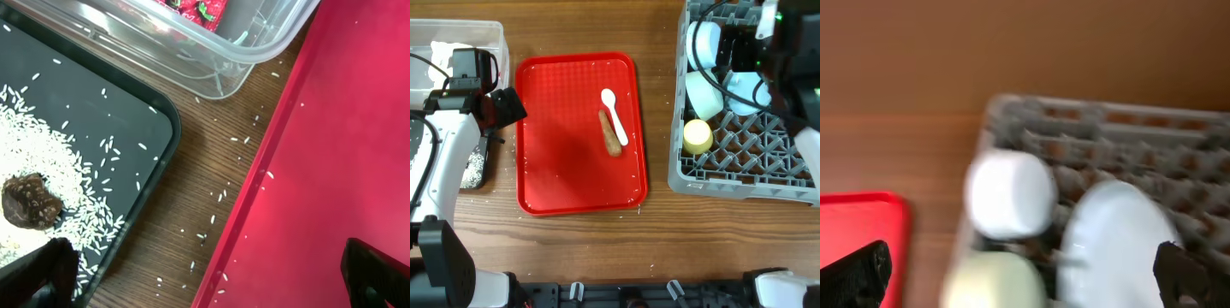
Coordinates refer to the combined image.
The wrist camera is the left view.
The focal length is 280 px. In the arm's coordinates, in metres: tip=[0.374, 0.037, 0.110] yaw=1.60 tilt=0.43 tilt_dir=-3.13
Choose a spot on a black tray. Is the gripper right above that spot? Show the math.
Black tray: at (64, 77)
Where the gripper would land: (206, 194)
Gap right in the image ≈ -0.106 m
Gap up in the image ≈ 0.088 m
Image right, in the arm's axes = (cos(yaw), sin(yaw)) = (cos(1.60), sin(1.60)) = (-0.029, 1.000)
Image up, in the arm's axes = (-sin(yaw), cos(yaw)) = (-1.000, -0.029)
Move = gap right × image right + gap up × image up = -0.106 × (-0.029, 1.000) + 0.088 × (-1.000, -0.029) = (-0.085, -0.109) m
Target = tip + move = (0.374, 0.037) + (-0.085, -0.109) = (0.289, -0.072) m
Length of the move = √((-0.085)² + (-0.109)²) = 0.138 m
Lined up (within 0.02 m)? 0.138 ≥ 0.02, so no
